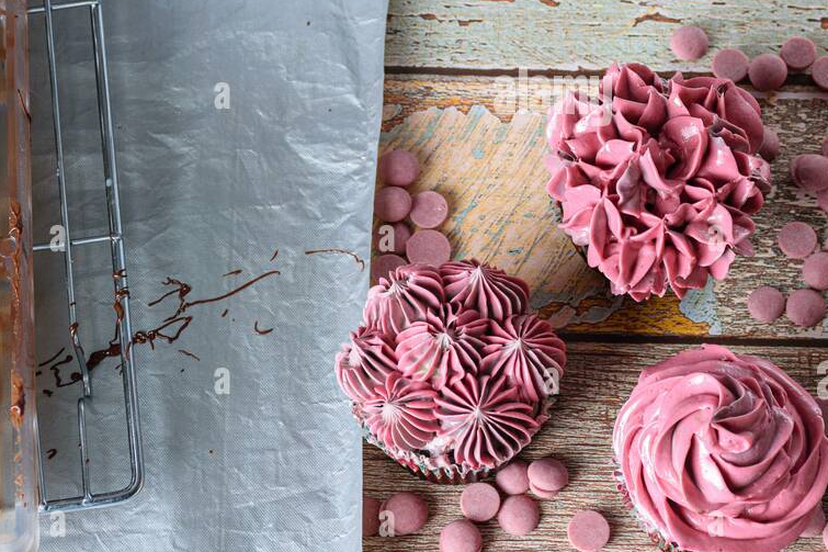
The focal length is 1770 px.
Tell me the width of the pink frosted cupcake at 658,177 in the real world. (in cm) A rough figure will do.
7 centimeters.

